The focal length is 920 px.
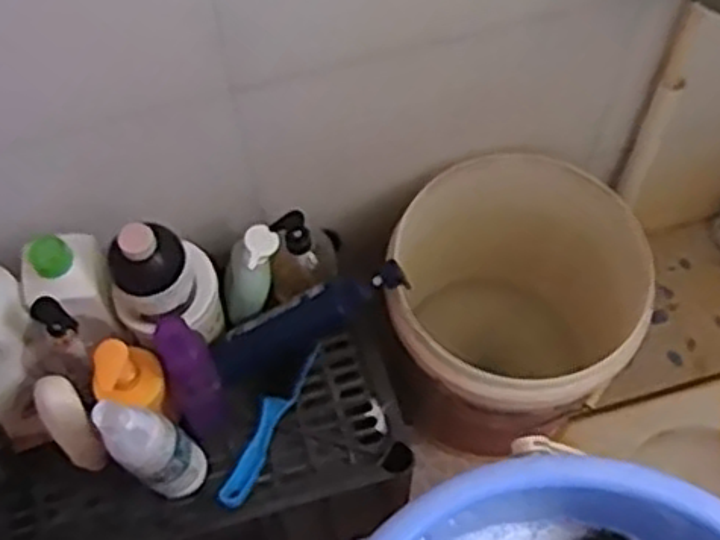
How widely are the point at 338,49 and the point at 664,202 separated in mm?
699

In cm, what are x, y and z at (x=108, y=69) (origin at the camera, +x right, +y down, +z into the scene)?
(-24.5, -19.5, 89.2)

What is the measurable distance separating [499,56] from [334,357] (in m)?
0.394

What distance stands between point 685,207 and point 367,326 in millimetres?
588

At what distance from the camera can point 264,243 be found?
3.268ft

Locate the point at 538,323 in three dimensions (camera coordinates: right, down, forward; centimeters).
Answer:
(26.0, 7.8, 134.9)

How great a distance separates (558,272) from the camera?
1283 millimetres

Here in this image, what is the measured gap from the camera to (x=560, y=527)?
2.025 ft

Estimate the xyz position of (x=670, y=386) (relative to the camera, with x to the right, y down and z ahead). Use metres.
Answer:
(0.455, 0.170, 1.364)

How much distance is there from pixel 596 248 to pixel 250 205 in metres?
0.479

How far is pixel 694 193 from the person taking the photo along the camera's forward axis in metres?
1.424

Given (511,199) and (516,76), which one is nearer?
(516,76)

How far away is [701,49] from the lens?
104.3cm

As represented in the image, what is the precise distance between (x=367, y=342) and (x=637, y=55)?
46.3 centimetres

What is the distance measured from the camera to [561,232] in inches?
48.70

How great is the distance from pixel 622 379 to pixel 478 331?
22.5cm

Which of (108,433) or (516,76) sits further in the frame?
(516,76)

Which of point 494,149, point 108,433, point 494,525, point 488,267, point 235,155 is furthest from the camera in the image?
point 488,267

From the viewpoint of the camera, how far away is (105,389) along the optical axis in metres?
0.909

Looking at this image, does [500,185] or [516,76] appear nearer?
[516,76]

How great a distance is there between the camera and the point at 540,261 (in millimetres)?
1268

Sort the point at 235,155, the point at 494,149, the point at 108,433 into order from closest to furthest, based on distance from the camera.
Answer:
the point at 108,433, the point at 235,155, the point at 494,149

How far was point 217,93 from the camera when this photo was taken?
3.079 feet
